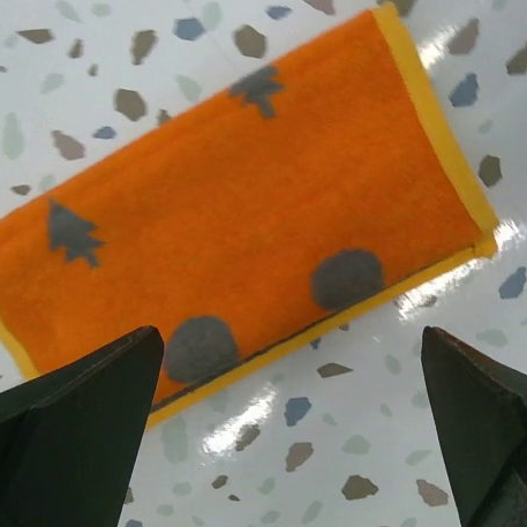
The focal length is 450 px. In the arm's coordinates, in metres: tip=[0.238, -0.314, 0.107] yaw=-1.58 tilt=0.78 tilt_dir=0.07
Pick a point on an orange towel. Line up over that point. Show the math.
Orange towel: at (313, 192)
Where the gripper would land: (306, 302)
Error right in the image ~ 0.003 m
Error up in the image ~ 0.054 m
Image right, in the arm's axes = (cos(yaw), sin(yaw)) = (cos(-1.58), sin(-1.58)) = (-0.009, -1.000)
Image up, in the arm's axes = (-sin(yaw), cos(yaw)) = (1.000, -0.009)
Move = error right * image right + error up * image up = 0.003 * (-0.009, -1.000) + 0.054 * (1.000, -0.009) = (0.054, -0.003) m
Target = tip + move = (0.238, -0.314) + (0.054, -0.003) = (0.292, -0.317) m
Distance to move = sqrt(0.054**2 + (-0.003)**2) = 0.054 m
Lined up before the move (within 0.02 m)? 0.054 >= 0.02, so no
